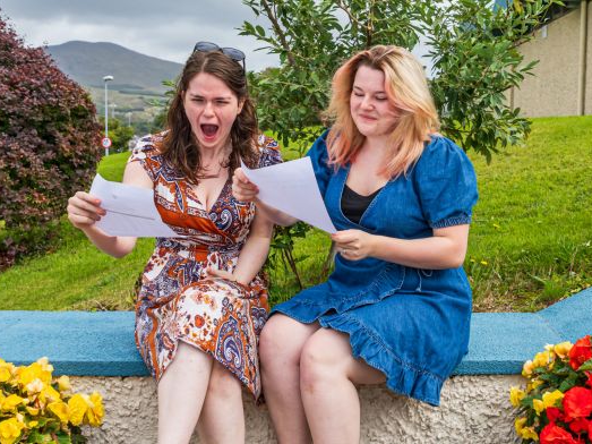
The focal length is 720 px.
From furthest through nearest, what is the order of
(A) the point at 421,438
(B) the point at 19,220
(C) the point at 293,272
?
(B) the point at 19,220 > (C) the point at 293,272 > (A) the point at 421,438

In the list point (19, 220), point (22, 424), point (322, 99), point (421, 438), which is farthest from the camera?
point (19, 220)

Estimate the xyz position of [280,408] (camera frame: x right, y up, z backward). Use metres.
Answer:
(-0.05, -0.58, -2.25)

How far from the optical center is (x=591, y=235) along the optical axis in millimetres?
4442

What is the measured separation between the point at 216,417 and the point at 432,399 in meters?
0.66

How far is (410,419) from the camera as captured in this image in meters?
2.46

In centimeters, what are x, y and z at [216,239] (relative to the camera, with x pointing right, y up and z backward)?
(-28, -6, -253)

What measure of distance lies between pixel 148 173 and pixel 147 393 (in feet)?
2.50

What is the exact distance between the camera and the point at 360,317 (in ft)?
7.23

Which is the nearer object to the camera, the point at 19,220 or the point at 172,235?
the point at 172,235

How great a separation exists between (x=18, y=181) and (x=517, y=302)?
5.35 metres

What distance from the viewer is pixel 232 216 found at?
249 cm

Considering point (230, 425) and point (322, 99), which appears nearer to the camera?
point (230, 425)

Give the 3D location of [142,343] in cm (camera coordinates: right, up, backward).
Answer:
(-50, -40, -237)

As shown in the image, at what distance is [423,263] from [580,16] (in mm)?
16370

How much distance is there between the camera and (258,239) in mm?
2530

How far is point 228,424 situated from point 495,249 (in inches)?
105

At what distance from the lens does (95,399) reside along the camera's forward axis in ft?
7.50

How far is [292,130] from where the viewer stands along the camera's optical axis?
3575mm

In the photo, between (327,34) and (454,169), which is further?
(327,34)

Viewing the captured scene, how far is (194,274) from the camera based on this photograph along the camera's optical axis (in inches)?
98.6

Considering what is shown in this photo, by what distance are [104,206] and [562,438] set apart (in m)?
1.53

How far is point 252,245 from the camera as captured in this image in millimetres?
2523
